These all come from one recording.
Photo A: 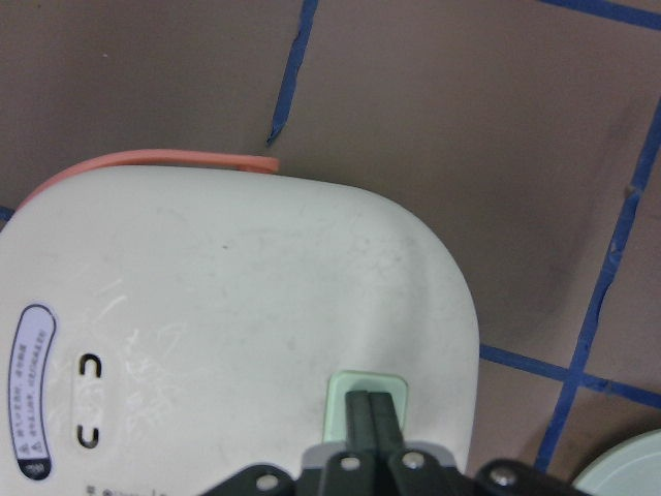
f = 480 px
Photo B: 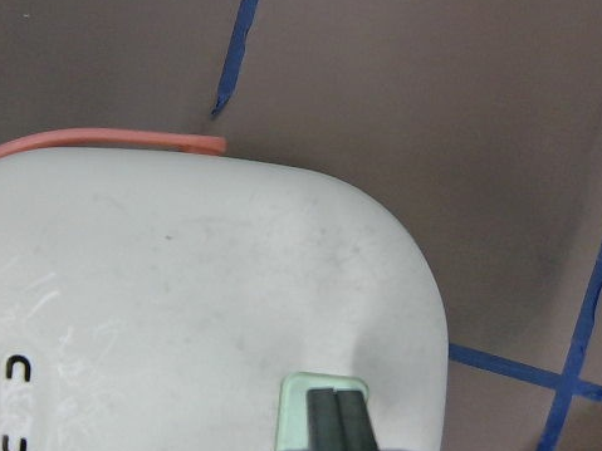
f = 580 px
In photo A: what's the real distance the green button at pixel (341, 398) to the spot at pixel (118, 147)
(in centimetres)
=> About 27.6 cm.
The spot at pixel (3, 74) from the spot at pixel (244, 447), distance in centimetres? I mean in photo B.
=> About 30.0 cm.
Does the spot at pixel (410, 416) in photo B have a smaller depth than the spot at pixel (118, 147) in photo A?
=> Yes.
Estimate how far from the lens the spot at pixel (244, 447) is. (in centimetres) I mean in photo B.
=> About 17.5 cm.
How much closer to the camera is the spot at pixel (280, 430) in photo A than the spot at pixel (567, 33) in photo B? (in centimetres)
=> 17.7 cm.
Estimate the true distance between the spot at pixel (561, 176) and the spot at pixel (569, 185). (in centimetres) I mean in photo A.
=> About 0.8 cm.
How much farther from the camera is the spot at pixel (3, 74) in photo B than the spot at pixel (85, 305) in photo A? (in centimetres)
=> 20.2 cm.
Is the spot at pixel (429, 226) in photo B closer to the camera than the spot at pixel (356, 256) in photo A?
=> No.
